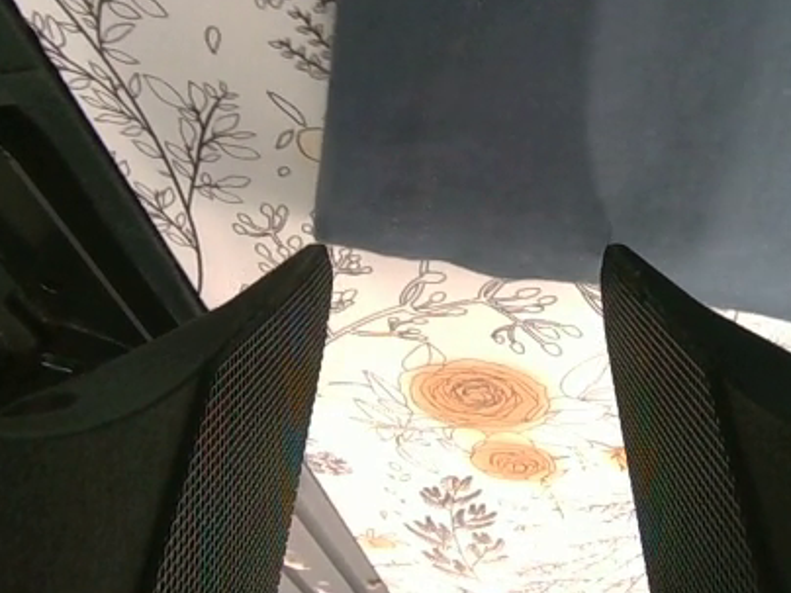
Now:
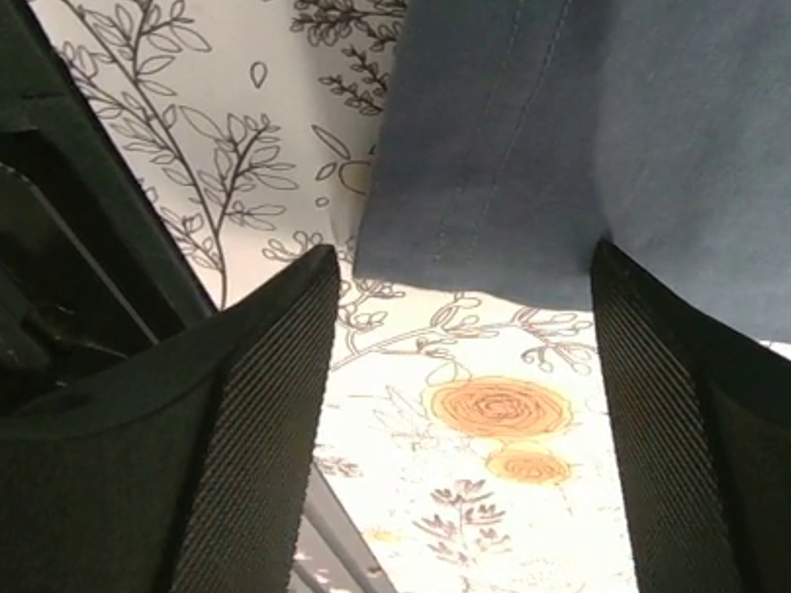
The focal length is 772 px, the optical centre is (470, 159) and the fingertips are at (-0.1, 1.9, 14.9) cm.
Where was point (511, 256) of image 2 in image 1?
[466, 219]
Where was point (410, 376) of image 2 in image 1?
[386, 360]
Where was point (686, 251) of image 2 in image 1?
[639, 213]
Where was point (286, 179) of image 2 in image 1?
[248, 148]
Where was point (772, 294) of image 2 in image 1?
[729, 258]
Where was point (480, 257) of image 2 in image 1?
[436, 221]
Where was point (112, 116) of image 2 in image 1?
[82, 87]
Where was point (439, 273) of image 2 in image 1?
[398, 238]
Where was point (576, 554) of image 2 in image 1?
[571, 561]
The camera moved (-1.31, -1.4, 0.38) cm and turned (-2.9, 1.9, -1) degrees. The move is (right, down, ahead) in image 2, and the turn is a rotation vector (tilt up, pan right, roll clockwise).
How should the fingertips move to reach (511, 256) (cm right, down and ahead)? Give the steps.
Same point in image 1: (466, 219)
Lens distortion: small
With the camera's turn undone = (466, 219) rotated by (2.9, -1.9, 1) degrees = (440, 180)
Shift in y = 180 - 256 = -76 px
Pixels from centre = 180 - 159 = 21 px
Depth = (focal length * move down - pixels from centre * move ahead) / shift = (772 * (-1.4) - 21 * 0.38) / (-76) = (-1080.8 - 7.98) / (-76) = -1088.78 / (-76) = 14.3 cm
Right of the camera = (x - centre x) * depth / focal length = (511 - 470) * 14.3 / 772 = 0.8 cm
Down from the camera = (y - centre y) * depth / focal length = (256 - 159) * 14.3 / 772 = 1.8 cm
From the fingertips = (right, down, depth) - fingertips = (0.8, 1.8, 14.3) - (-0.1, 1.9, 14.9) = (0.9, -0.1, -0.6) cm
If I closed now, would that point be between the fingertips? yes
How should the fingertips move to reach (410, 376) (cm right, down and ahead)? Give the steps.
Same point in image 1: (386, 360)
Lens distortion: small
With the camera's turn undone = (386, 360) rotated by (2.9, -1.9, 1) degrees = (358, 318)
Shift in y = 318 - 376 = -58 px
Pixels from centre = 318 - 159 = 159 px
Depth = (focal length * move down - pixels from centre * move ahead) / shift = (772 * (-1.4) - 159 * 0.38) / (-58) = (-1080.8 - 60.42) / (-58) = -1141.22 / (-58) = 19.7 cm
Right of the camera = (x - centre x) * depth / focal length = (410 - 470) * 19.7 / 772 = -1.5 cm
Down from the camera = (y - centre y) * depth / focal length = (376 - 159) * 19.7 / 772 = 5.5 cm
From the fingertips = (right, down, depth) - fingertips = (-1.5, 5.5, 19.7) - (-0.1, 1.9, 14.9) = (-1.4, 3.6, 4.8) cm
If I closed now, would that point be between the fingertips? no
